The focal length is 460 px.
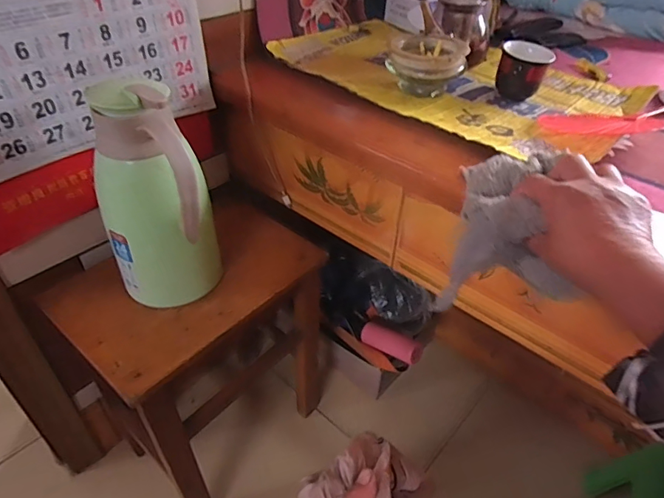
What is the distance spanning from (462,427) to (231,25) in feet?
2.922

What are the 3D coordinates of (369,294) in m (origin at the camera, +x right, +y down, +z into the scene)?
(0.083, 0.100, 1.021)

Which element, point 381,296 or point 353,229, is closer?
point 353,229

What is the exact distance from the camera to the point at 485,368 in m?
1.083

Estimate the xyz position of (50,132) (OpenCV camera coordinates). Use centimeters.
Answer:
(-33.7, -14.0, 55.5)

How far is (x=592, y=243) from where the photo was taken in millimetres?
344

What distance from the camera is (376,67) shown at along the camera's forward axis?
72.7cm

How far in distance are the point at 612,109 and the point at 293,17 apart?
51.3 centimetres

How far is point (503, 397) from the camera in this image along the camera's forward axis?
1.028m

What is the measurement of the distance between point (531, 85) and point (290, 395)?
766 millimetres

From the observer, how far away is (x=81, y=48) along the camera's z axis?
0.543 metres

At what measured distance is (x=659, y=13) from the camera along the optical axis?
90.4 cm

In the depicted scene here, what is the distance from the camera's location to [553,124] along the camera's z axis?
60.3 cm

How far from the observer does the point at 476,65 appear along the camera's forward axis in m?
0.748

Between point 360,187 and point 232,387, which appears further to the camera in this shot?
point 232,387

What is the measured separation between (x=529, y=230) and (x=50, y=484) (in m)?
1.129

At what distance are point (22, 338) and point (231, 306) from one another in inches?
12.81

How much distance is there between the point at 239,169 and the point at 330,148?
0.286 metres

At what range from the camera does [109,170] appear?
50.6 centimetres

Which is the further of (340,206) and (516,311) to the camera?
(340,206)

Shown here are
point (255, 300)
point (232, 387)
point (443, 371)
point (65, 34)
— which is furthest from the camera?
point (443, 371)

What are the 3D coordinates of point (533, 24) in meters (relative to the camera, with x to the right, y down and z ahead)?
(0.390, -0.436, 0.901)

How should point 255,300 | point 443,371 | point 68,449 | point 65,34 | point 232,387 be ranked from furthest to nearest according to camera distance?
point 443,371, point 232,387, point 68,449, point 255,300, point 65,34
